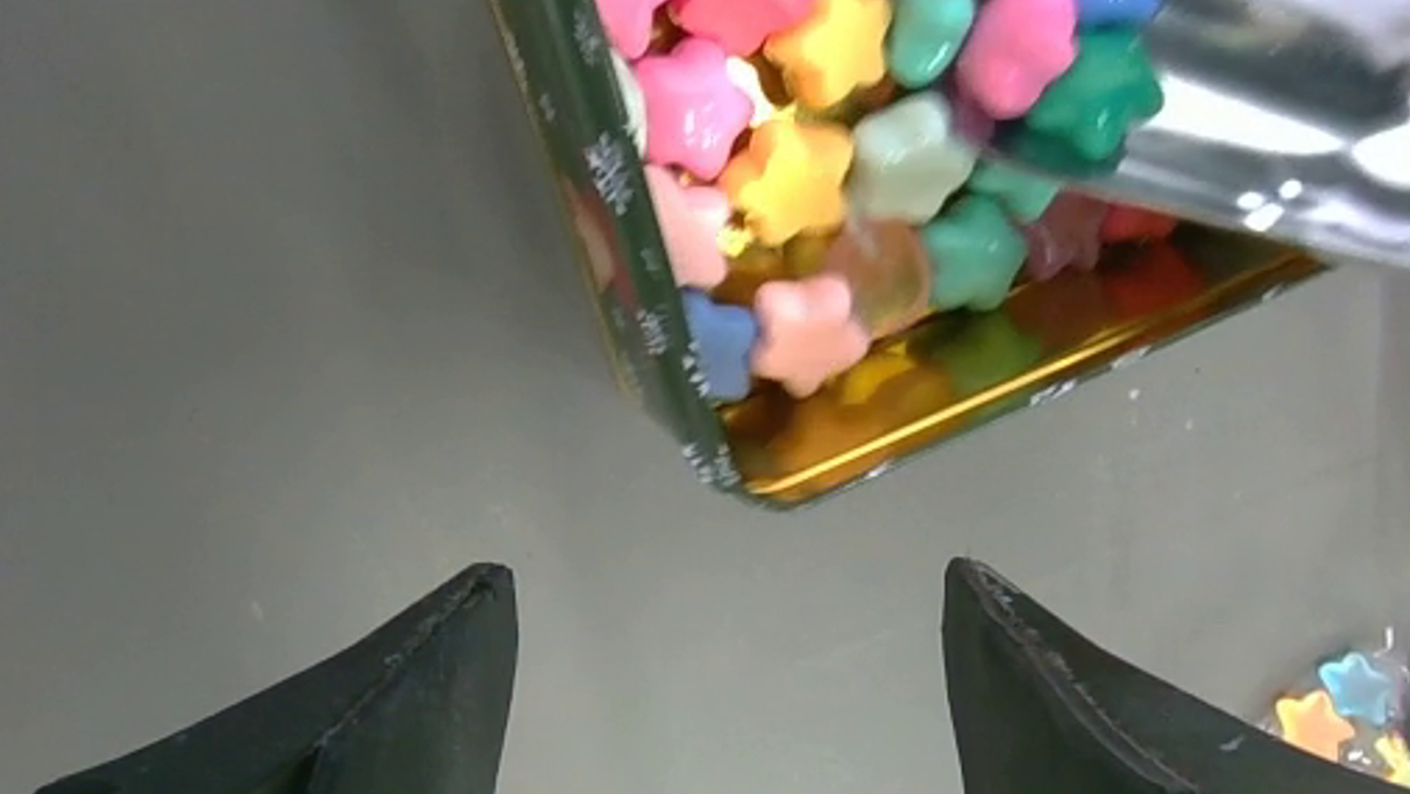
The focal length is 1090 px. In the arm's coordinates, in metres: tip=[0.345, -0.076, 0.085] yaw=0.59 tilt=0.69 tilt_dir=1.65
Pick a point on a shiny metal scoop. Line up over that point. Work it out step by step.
Shiny metal scoop: at (1369, 43)
Spot straight below the gripper: (596, 456)
Error right in the image ≈ 0.114 m
Error up in the image ≈ 0.074 m
Image right, in the arm's axes = (cos(yaw), sin(yaw)) = (cos(0.59), sin(0.59)) = (0.831, 0.556)
Image up, in the arm's axes = (-sin(yaw), cos(yaw)) = (-0.556, 0.831)
Move = error right × image right + error up × image up = 0.114 × (0.831, 0.556) + 0.074 × (-0.556, 0.831) = (0.054, 0.125) m
New position = tip + move = (0.345, -0.076) + (0.054, 0.125) = (0.399, 0.049) m
Distance to move = √(0.054² + 0.125²) = 0.136 m
Lined up to begin with (within 0.02 m)? 0.136 ≥ 0.02, so no
